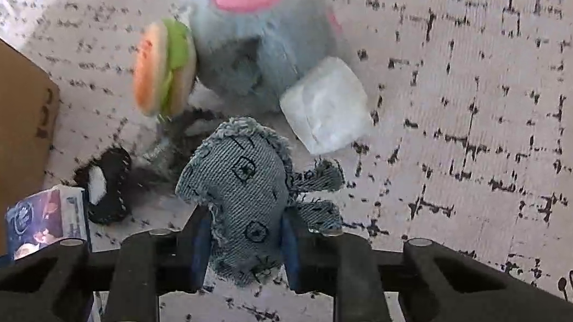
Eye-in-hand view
**Question:** Does the folded tissue stretch wider than 1 inch?
1: Yes 2: No
**Answer:** 1

**Question:** Please give distance of the denim toy located at [247, 198] from the folded tissue located at [326, 104].
1: 1.8 inches 2: 7.5 inches 3: 3.7 inches
**Answer:** 3

